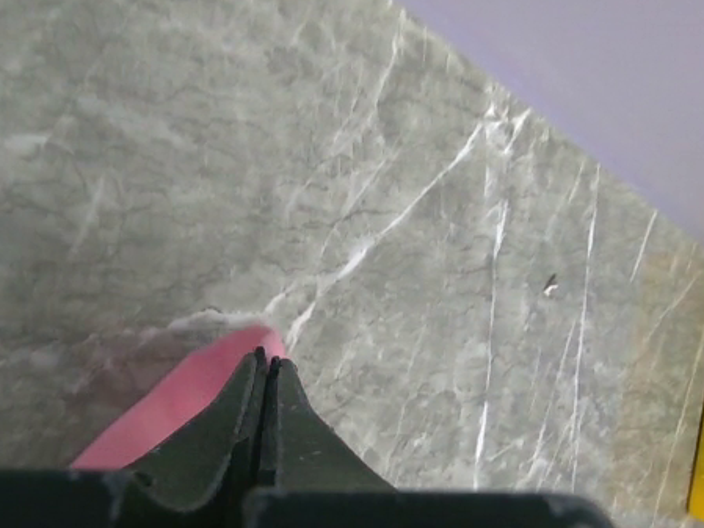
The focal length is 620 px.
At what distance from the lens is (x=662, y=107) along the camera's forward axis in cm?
35.1

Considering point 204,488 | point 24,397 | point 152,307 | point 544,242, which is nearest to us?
point 204,488

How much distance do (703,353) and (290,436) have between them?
0.557 meters

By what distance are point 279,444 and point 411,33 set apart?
248 mm

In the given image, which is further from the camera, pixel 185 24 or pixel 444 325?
pixel 444 325

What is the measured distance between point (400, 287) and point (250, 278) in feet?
0.277

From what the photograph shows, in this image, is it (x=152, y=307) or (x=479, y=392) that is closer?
(x=152, y=307)

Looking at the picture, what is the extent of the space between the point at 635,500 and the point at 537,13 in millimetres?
367

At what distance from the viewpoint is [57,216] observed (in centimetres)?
18.6

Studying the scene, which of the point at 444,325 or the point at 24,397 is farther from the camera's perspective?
the point at 444,325

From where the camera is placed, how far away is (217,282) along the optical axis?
0.740ft

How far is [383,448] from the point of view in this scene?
28.7cm

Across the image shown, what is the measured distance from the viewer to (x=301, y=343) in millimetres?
253

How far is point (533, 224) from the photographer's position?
0.367 m

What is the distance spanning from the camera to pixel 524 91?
0.353m

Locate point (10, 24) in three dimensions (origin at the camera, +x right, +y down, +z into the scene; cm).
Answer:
(-10.1, -7.1, 17.6)

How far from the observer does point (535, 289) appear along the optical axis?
37.1 centimetres

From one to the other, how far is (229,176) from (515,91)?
19.2 cm

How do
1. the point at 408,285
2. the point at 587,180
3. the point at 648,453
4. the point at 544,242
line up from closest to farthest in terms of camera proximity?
the point at 408,285
the point at 544,242
the point at 587,180
the point at 648,453

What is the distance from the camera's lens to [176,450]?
85 mm

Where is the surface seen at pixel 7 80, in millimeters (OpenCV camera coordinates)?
(-102, -55, 176)

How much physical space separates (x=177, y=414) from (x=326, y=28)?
0.166m

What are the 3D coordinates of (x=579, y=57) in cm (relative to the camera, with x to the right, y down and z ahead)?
(11.2, -10.2, 31.9)
